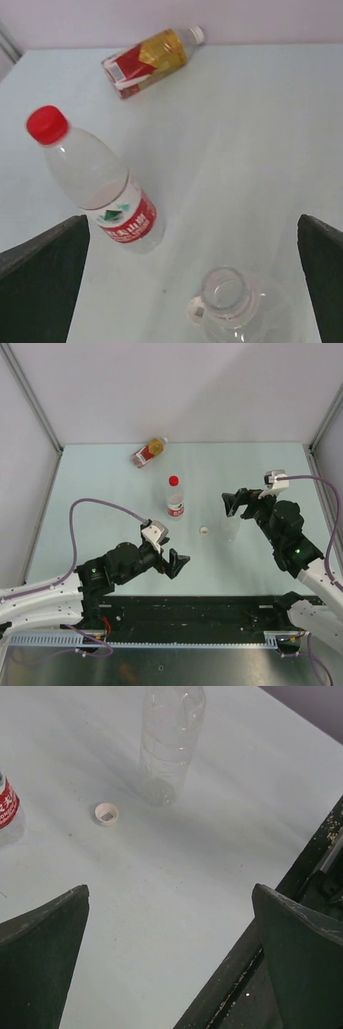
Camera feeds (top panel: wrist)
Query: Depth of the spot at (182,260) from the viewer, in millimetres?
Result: approx. 438 millimetres
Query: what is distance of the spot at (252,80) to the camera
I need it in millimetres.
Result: approx. 580 millimetres
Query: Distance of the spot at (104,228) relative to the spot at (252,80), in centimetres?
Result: approx. 34.6 centimetres
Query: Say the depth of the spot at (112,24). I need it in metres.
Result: approx. 0.734 metres
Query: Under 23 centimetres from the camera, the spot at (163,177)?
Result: no
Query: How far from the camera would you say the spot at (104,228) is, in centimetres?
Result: approx. 39.6 centimetres
